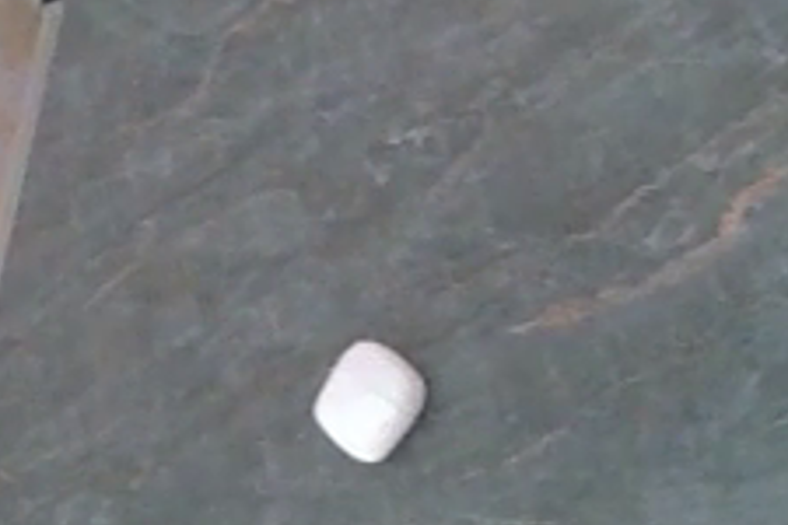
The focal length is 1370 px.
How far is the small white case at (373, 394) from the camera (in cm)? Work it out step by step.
Actual size: about 4.6 cm
Endpoints: (336, 445), (401, 358)
Size in the image = sqrt((401 - 336)^2 + (445 - 358)^2) = 109 px
Distance from the camera = focal length * actual size / size in the image = 1370 * 4.6 / 109 = 57.8 cm
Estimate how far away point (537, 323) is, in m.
0.553
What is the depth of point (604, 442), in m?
0.515
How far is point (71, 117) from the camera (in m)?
0.826
